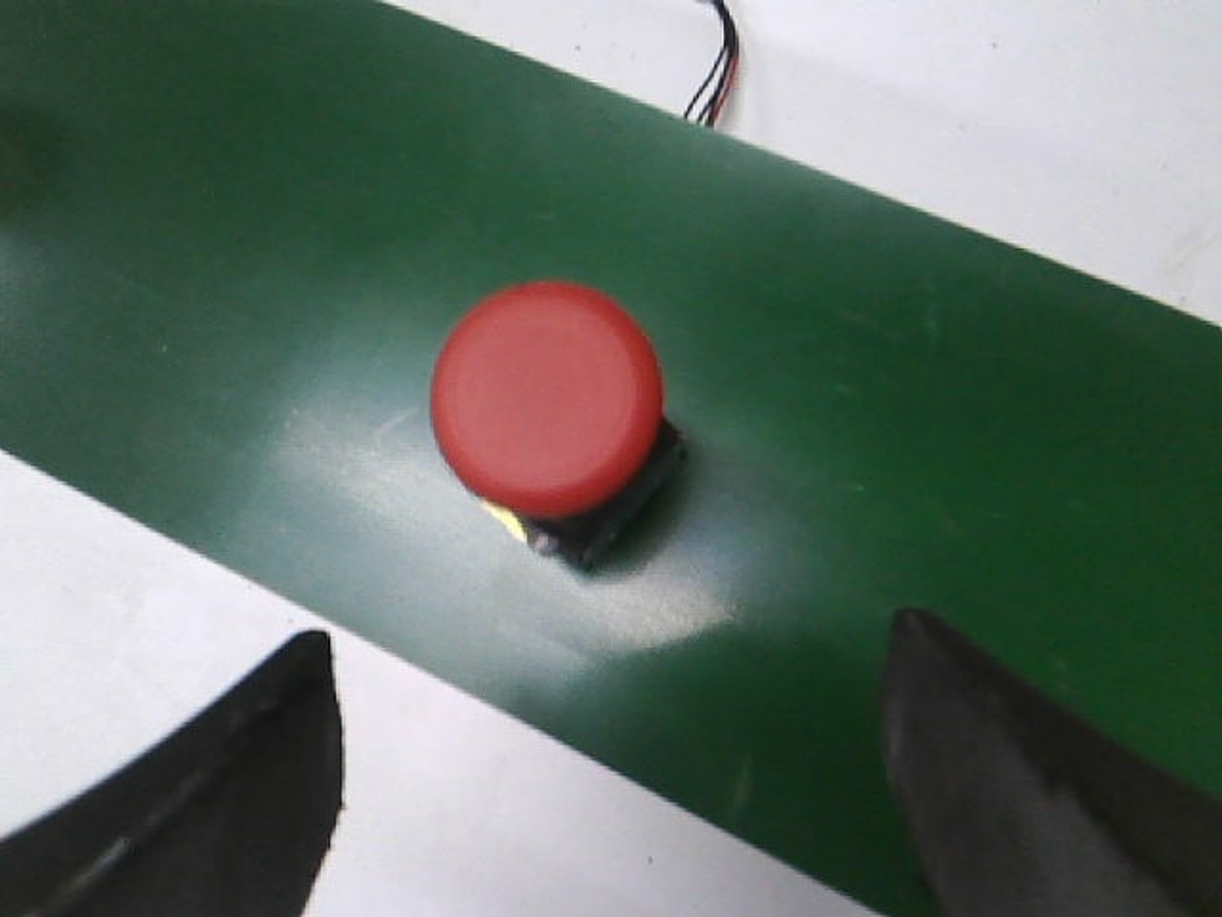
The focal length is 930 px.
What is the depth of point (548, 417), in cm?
14.4
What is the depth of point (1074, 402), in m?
0.213
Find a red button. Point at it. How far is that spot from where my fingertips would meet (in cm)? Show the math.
Where the fingertips would meet: pixel (623, 692), depth ~ 11.7 cm
Red button: pixel (545, 377), depth ~ 14.5 cm
Ahead = object depth - fingertip depth = 14.5 - 11.7 = 2.8 cm
Right of the fingertips ~ -1.2 cm
Down from the fingertips ~ -4.1 cm
Distance = sqrt(ahead**2 + right**2 + down**2) = sqrt(2.8**2 + (-1.2)**2 + (-4.1)**2) = 5.1 cm
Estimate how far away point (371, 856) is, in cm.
26.7
